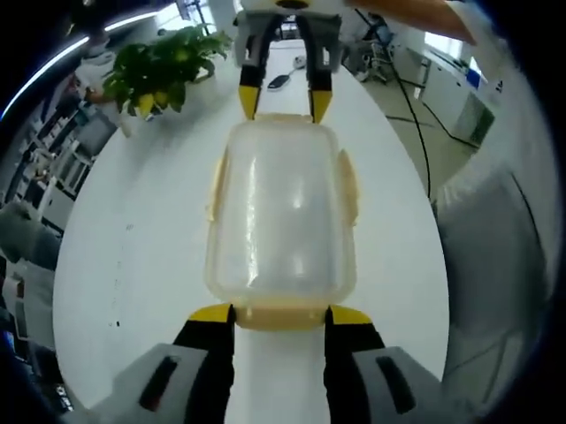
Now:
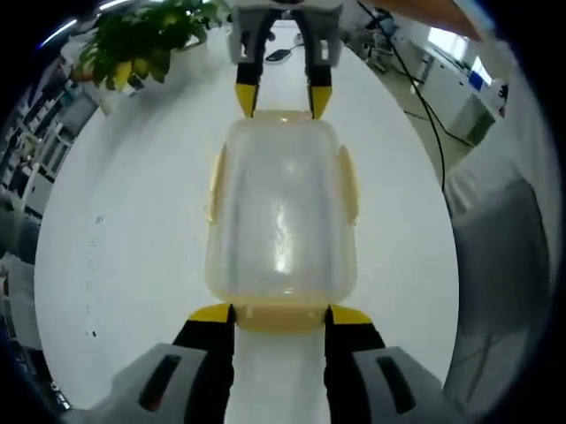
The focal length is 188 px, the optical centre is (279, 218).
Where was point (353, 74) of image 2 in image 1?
[345, 93]
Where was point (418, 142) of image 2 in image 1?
[403, 149]
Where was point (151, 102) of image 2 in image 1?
[169, 127]
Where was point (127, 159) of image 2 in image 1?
[153, 178]
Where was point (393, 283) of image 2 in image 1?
[375, 269]
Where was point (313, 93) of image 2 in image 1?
moved
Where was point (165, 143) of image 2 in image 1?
[187, 165]
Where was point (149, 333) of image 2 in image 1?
[172, 317]
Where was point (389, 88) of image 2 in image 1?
[391, 97]
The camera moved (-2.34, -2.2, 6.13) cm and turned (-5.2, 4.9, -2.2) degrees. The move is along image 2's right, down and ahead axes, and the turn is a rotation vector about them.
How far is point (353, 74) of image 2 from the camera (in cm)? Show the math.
In image 1: (345, 93)
Lens distortion: too large to triangulate
Depth ~ 35.4 cm
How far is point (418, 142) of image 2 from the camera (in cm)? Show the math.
In image 1: (403, 149)
Lens distortion: too large to triangulate
Depth ~ 26.2 cm
